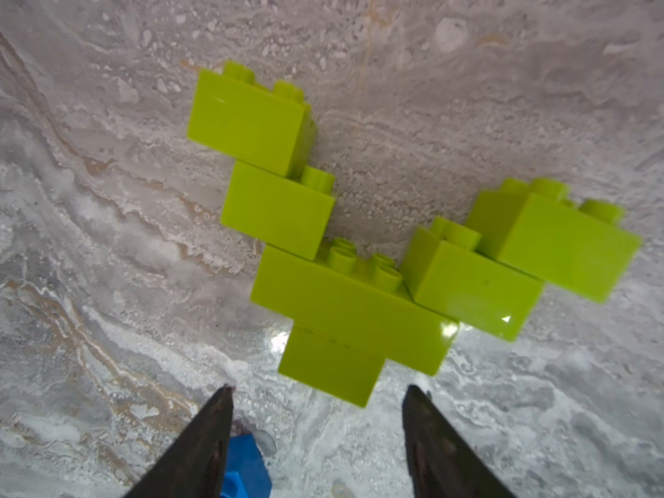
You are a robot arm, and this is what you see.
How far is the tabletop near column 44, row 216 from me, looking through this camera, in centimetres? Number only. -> 12.1
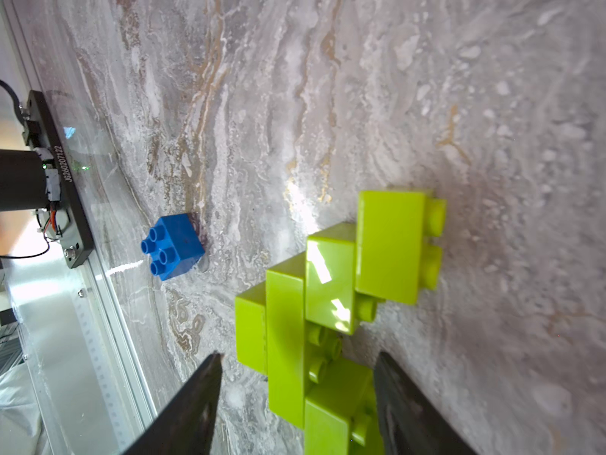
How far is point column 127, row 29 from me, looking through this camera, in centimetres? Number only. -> 18.7
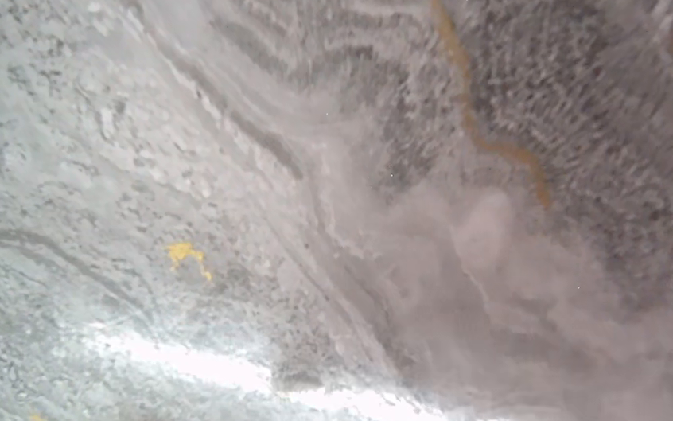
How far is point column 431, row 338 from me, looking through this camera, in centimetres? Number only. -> 11.8
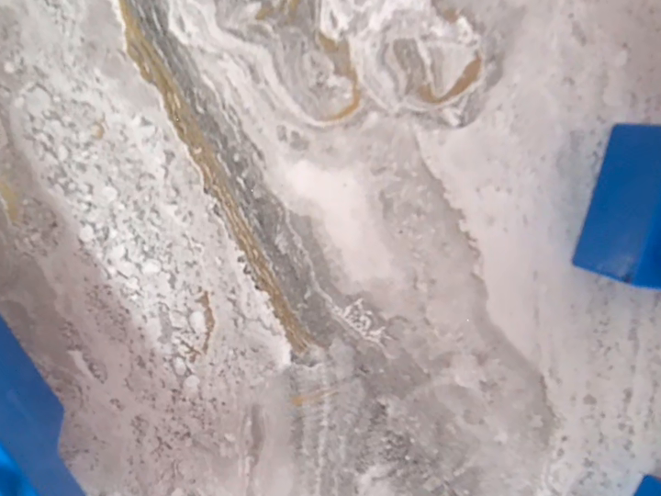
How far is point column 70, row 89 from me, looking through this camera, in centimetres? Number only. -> 12.5
